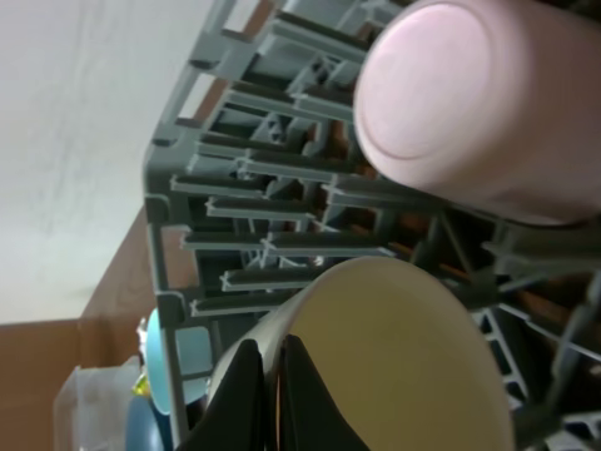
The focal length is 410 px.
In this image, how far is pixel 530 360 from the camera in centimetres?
19.1

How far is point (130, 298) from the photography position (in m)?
0.75

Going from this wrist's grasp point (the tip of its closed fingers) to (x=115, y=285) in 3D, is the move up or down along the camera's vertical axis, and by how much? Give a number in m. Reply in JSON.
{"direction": "down", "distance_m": 0.096}

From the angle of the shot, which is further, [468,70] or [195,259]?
[195,259]

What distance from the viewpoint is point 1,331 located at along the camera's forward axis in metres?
1.10

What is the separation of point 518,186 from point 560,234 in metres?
0.03

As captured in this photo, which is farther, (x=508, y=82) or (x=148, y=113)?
(x=148, y=113)

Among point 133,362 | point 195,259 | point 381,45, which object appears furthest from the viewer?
point 133,362

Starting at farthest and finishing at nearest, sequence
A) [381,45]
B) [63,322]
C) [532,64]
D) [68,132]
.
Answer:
[63,322], [68,132], [381,45], [532,64]

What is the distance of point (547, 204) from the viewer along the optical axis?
13.8cm

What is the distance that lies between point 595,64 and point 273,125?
264mm

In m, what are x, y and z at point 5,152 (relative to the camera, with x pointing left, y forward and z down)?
(0.390, 0.501, -0.097)

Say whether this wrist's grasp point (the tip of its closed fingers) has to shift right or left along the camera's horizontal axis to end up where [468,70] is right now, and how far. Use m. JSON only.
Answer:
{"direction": "right", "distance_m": 0.051}

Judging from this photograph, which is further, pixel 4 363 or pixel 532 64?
pixel 4 363

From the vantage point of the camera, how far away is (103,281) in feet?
3.11

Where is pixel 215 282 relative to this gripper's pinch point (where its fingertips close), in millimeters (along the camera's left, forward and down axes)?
(68, 267, 17)

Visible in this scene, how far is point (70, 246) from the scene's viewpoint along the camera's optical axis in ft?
2.58

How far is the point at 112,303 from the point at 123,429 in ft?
0.99

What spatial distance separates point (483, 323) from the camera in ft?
0.66

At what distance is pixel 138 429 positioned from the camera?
569mm

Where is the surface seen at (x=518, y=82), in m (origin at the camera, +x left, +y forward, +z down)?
(-0.051, 0.099, -0.033)

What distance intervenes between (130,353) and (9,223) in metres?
0.32

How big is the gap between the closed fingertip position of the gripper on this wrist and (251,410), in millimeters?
29

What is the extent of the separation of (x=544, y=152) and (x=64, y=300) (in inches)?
47.19

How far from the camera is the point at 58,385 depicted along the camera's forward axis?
3.664ft

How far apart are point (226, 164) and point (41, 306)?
0.97 m

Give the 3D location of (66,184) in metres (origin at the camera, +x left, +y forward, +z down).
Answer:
(0.363, 0.600, -0.063)
